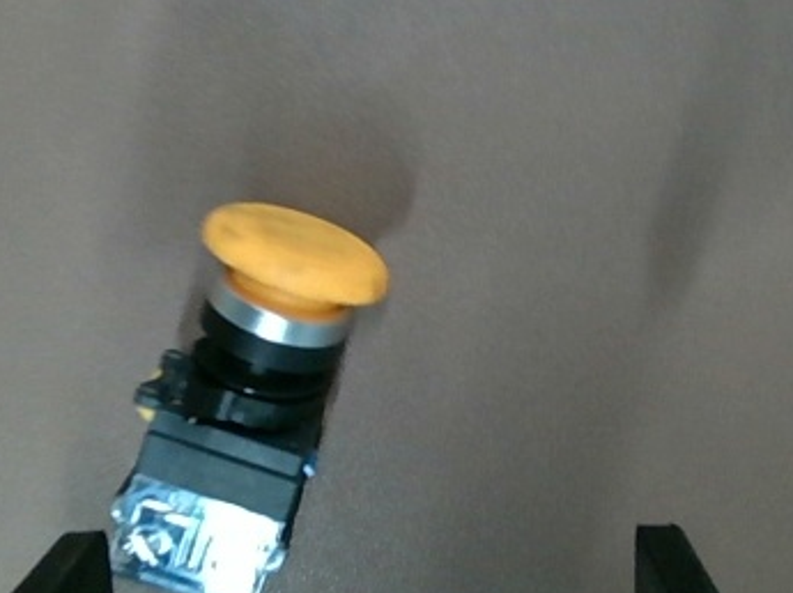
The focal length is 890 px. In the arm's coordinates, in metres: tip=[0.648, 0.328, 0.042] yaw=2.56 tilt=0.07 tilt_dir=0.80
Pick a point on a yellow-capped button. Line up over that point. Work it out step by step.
Yellow-capped button: pixel (256, 382)
Going straight down, the gripper lands at: (386, 444)
Error right in the image ≈ -0.023 m
Error up in the image ≈ 0.026 m
Image right, in the arm's axes = (cos(yaw), sin(yaw)) = (cos(2.56), sin(2.56)) = (-0.836, 0.549)
Image up, in the arm's axes = (-sin(yaw), cos(yaw)) = (-0.549, -0.836)
Move = error right · image right + error up · image up = -0.023 · (-0.836, 0.549) + 0.026 · (-0.549, -0.836) = (0.005, -0.034) m
Target = tip + move = (0.648, 0.328) + (0.005, -0.034) = (0.653, 0.294) m
Distance to move = √(0.005² + (-0.034)²) = 0.034 m
Already lined up (within 0.02 m)? 0.034 ≥ 0.02, so no
